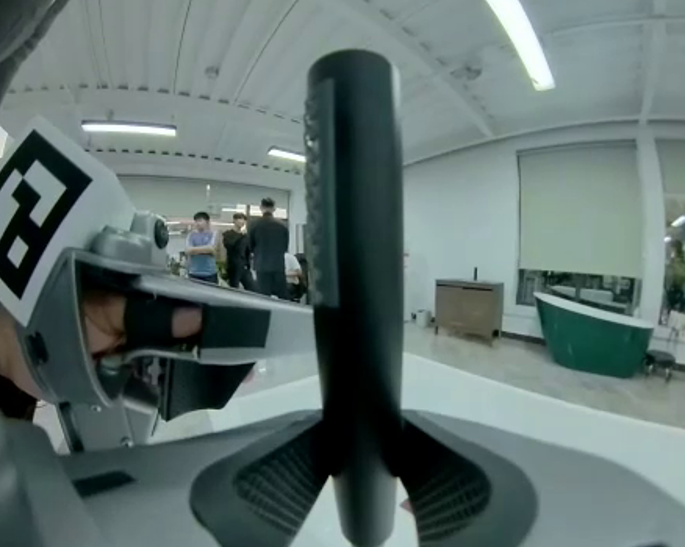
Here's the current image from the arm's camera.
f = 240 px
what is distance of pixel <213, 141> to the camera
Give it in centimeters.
It's about 331.7 cm away.
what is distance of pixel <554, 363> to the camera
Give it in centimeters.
It's about 173.7 cm away.
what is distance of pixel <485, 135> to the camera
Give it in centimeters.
It's about 248.9 cm away.
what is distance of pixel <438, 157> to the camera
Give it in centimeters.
It's about 334.2 cm away.
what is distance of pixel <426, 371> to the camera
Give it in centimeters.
It's about 77.1 cm away.
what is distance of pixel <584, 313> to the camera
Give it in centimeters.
It's about 143.4 cm away.
